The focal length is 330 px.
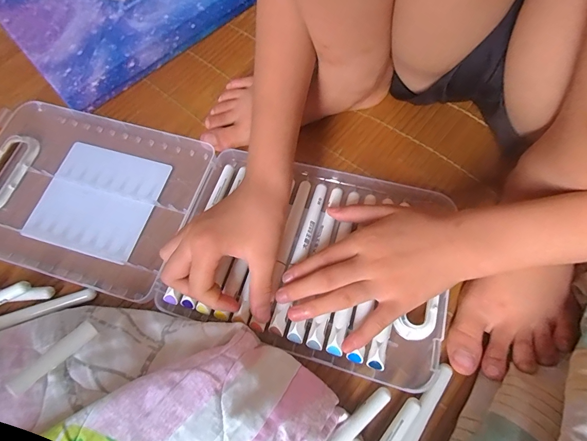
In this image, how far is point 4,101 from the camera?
14.08 inches

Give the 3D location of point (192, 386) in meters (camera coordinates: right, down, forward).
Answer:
(-0.059, 0.096, 0.193)

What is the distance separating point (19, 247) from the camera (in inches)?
11.67

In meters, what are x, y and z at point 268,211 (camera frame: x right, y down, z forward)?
(-0.017, -0.006, 0.229)

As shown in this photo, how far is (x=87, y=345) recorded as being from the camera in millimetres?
227

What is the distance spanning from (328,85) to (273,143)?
0.293 ft

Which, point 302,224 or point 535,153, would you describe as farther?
point 302,224

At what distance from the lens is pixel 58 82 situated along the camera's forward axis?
0.320 metres

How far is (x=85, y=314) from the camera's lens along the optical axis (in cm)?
25.3

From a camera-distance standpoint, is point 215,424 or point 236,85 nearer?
point 215,424

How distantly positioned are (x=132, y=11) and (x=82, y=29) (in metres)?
0.056

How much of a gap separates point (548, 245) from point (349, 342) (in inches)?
5.25

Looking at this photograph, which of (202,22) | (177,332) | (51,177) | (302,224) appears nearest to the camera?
(177,332)

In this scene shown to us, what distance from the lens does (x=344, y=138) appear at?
0.340 meters

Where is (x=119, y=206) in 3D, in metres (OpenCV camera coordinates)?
(-0.162, -0.013, 0.306)

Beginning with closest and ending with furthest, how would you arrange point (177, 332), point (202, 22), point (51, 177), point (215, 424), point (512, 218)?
point (215, 424), point (512, 218), point (177, 332), point (51, 177), point (202, 22)

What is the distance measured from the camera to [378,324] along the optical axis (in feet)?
0.751

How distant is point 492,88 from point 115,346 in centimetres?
33.9

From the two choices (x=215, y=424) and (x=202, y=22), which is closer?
(x=215, y=424)

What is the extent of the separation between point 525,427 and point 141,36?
446mm

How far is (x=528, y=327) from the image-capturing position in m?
0.243

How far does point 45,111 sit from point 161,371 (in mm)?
301

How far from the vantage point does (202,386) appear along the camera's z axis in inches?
7.60
